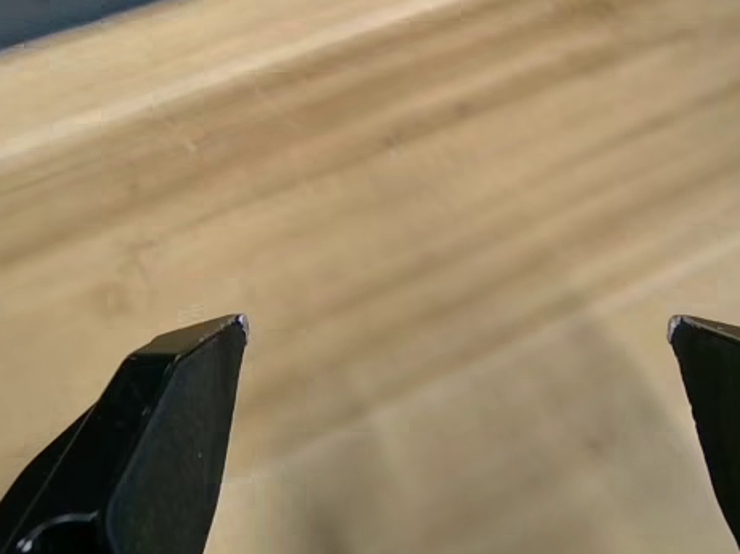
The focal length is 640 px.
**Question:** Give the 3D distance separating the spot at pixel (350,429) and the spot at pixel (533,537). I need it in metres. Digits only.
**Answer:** 0.054

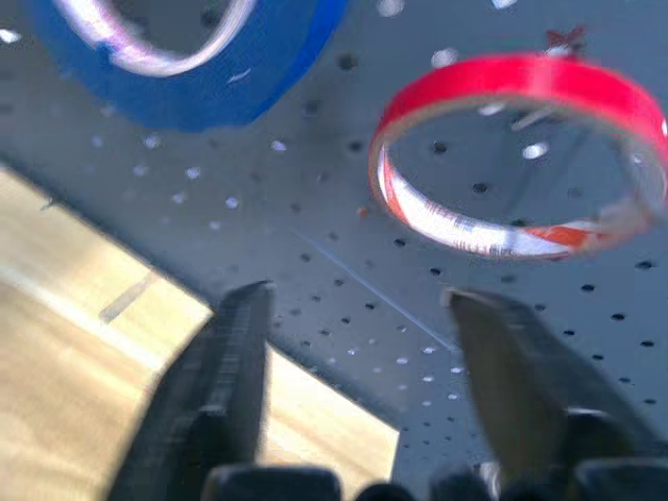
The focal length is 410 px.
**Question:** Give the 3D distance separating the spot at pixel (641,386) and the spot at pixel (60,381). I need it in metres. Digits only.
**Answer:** 0.317

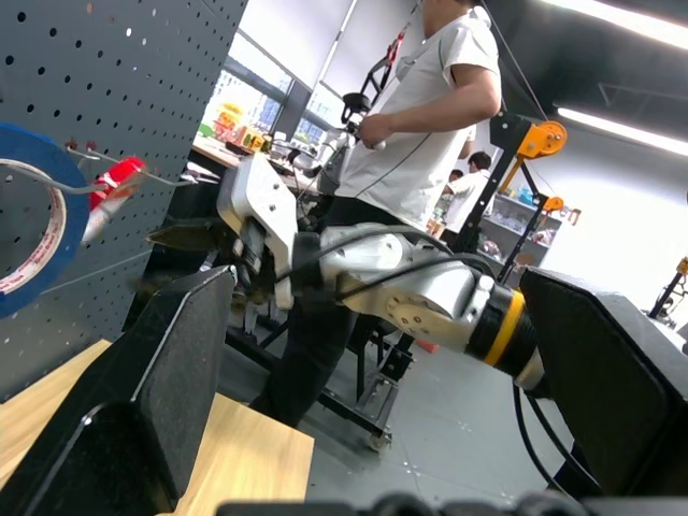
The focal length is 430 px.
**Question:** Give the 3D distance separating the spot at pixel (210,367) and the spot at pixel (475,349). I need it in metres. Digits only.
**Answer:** 0.272

